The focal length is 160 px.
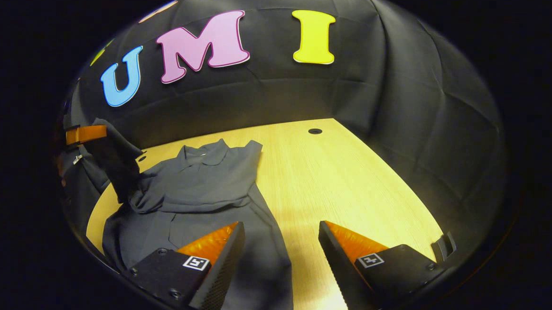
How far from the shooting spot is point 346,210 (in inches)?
9.79

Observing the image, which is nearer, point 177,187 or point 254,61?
point 177,187

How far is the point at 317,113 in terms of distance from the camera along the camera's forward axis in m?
0.651

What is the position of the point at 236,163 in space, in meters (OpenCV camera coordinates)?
(-0.093, 0.022, 0.346)

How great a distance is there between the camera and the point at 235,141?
57.1 cm

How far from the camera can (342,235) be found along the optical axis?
10.0 cm

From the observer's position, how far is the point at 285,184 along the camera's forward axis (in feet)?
1.110

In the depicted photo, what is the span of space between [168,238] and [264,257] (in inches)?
8.07

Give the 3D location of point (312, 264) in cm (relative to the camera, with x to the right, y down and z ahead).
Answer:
(5.5, 18.6, 16.7)

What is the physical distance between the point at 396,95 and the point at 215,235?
0.731m

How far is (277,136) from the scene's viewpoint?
56.7 cm

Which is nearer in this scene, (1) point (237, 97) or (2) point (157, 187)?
(2) point (157, 187)

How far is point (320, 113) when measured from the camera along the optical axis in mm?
651

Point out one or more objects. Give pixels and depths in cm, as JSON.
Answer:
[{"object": "pale wooden table", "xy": [352, 185], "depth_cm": 30.5}, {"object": "grey collared garment", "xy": [200, 189], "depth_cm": 31.4}]

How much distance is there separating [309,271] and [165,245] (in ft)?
0.897

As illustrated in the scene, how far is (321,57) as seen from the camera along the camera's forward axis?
0.446m

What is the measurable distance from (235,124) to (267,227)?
0.532 m

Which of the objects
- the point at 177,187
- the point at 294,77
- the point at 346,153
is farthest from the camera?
the point at 294,77
